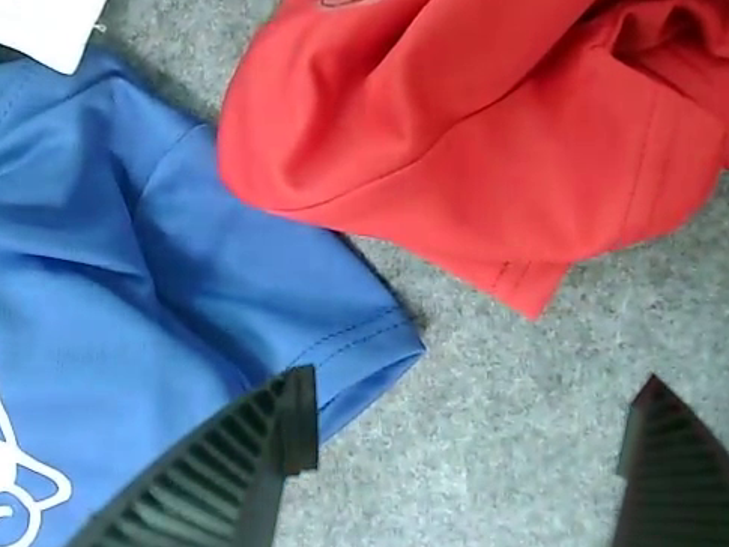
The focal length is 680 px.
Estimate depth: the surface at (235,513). around 9.2 centimetres
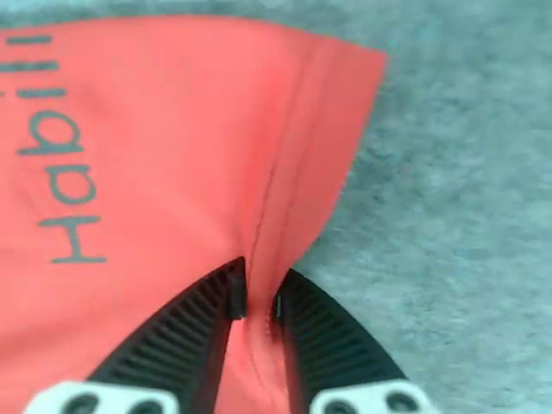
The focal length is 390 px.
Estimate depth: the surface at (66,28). around 9.8 centimetres
